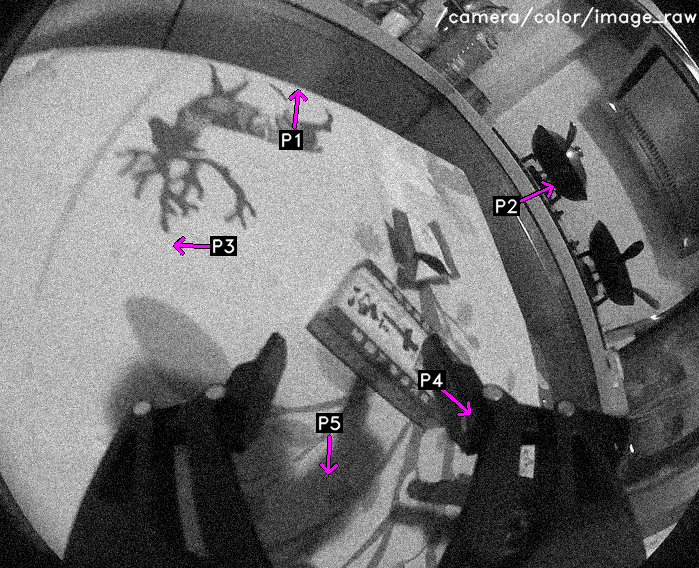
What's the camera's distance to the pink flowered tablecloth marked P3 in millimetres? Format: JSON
{"value_mm": 128}

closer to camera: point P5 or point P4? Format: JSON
{"value": "point P4"}

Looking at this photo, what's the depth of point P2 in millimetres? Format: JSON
{"value_mm": 786}

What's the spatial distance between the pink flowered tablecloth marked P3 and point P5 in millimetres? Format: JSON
{"value_mm": 157}

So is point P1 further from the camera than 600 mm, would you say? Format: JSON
{"value": false}

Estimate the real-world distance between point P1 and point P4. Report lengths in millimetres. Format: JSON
{"value_mm": 376}

